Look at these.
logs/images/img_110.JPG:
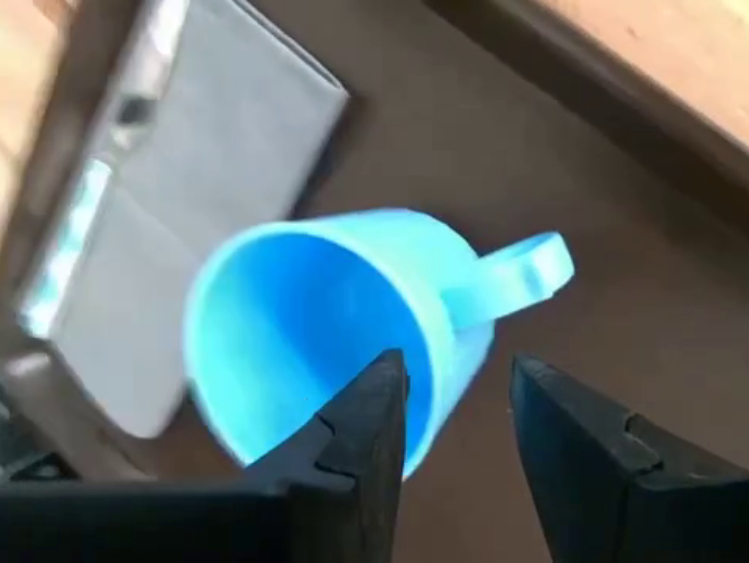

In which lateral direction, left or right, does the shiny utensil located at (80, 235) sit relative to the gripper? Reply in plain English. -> With the gripper as reference, the shiny utensil located at (80, 235) sits to the left.
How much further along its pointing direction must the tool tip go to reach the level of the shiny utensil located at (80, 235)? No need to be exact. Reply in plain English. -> The remaining forward travel before the fingers are even with the shiny utensil located at (80, 235) is 7 in.
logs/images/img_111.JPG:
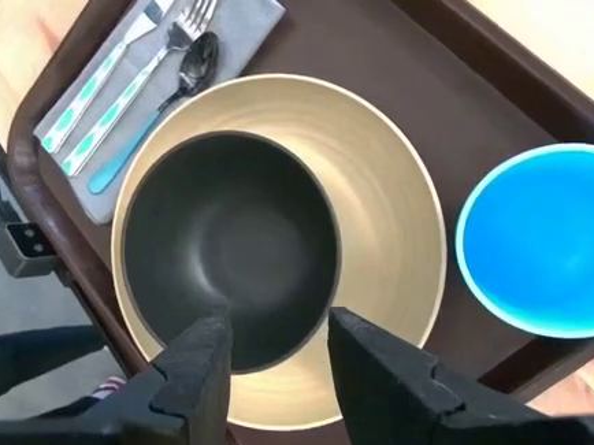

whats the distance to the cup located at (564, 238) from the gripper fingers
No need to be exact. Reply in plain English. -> From the end effector fingertips to the cup located at (564, 238) it is 9 in.
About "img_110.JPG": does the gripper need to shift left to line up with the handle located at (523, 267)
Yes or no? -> No.
